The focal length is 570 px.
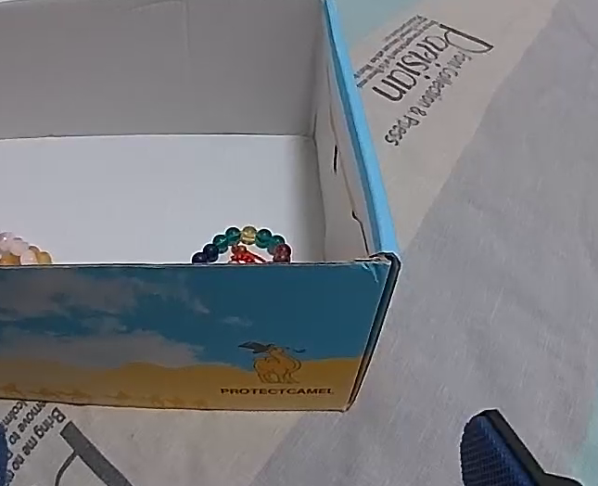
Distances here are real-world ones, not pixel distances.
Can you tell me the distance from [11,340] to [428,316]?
228 millimetres

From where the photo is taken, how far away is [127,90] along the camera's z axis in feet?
1.296

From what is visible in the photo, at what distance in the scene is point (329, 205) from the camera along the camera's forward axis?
340 mm

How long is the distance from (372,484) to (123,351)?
13.6 cm

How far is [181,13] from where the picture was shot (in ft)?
1.166

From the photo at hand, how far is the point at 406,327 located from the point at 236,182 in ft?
0.509

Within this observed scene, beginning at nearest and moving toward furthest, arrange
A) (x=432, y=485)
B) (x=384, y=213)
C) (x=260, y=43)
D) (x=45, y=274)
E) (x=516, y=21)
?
(x=45, y=274) → (x=384, y=213) → (x=432, y=485) → (x=260, y=43) → (x=516, y=21)

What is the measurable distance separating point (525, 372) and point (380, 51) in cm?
36.3

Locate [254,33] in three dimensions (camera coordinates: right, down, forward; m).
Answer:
(-0.028, -0.142, 0.371)

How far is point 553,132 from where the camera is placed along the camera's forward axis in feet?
1.580

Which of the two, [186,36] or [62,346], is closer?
[62,346]

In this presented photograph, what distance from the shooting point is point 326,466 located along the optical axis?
268 millimetres

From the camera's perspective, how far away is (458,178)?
42.0 centimetres

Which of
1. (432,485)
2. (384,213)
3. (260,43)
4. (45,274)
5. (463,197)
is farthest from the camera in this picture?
(463,197)

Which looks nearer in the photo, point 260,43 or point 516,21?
point 260,43

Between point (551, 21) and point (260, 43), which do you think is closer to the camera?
point (260, 43)

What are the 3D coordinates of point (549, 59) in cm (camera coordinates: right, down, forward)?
(28.9, -20.8, 58.6)

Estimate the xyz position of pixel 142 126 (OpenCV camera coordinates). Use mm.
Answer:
(-118, -89, 418)

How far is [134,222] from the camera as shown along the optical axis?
1.191 feet

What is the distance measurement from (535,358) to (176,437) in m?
0.209

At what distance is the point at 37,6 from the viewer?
1.114ft

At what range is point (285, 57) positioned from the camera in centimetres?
38.5

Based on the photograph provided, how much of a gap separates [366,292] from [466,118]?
321 mm
